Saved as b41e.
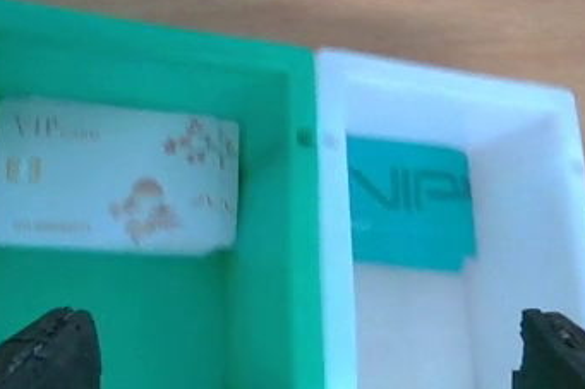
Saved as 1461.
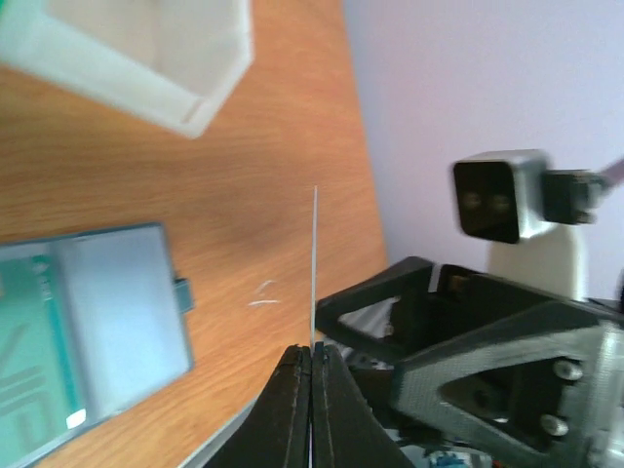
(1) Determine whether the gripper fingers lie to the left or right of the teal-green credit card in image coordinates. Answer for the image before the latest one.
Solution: left
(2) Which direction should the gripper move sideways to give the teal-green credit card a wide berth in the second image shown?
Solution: right
